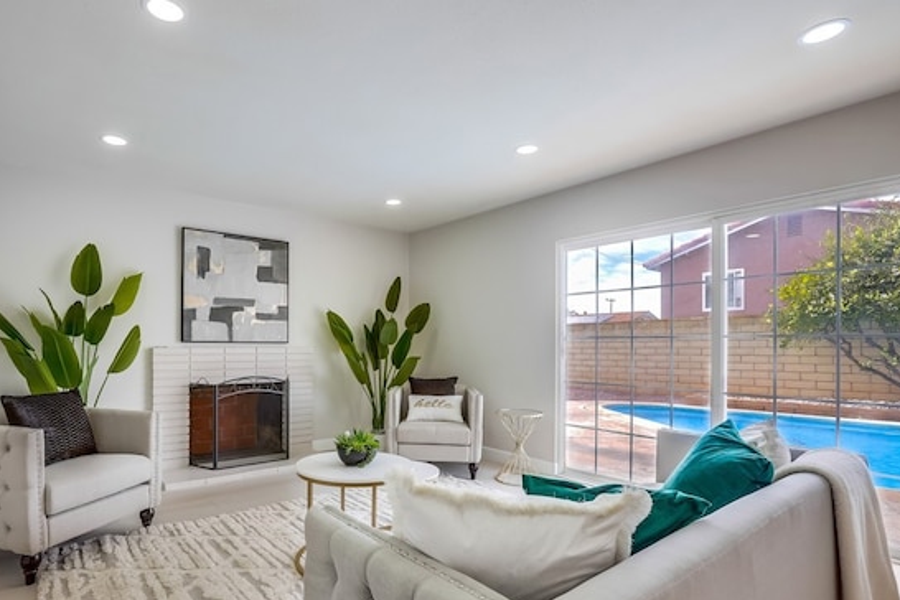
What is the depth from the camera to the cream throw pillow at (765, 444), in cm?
191.6
